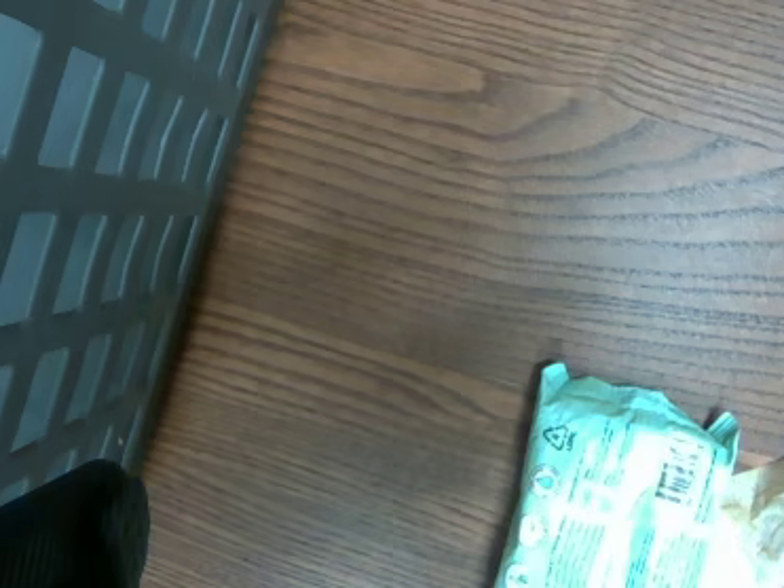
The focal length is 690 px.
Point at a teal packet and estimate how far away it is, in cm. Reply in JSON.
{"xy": [626, 470], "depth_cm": 25.7}
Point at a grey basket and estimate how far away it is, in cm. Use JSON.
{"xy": [30, 15], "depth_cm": 13.0}
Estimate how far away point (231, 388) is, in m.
0.291
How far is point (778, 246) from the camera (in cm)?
27.4
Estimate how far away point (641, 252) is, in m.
0.278
